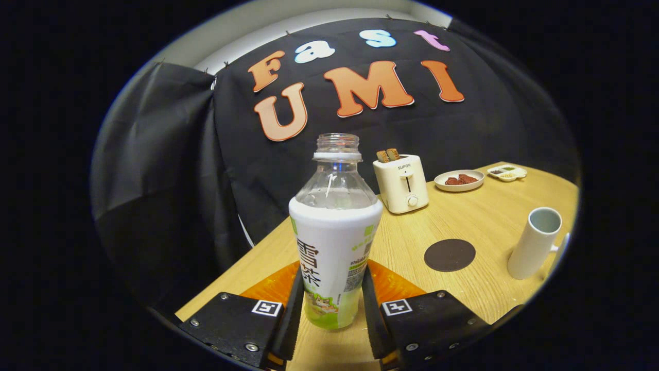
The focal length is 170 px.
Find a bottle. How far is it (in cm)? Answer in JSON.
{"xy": [334, 247], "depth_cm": 8.5}
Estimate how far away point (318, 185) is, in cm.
9.2
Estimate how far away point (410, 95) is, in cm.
54.2
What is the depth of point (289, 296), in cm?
8.5
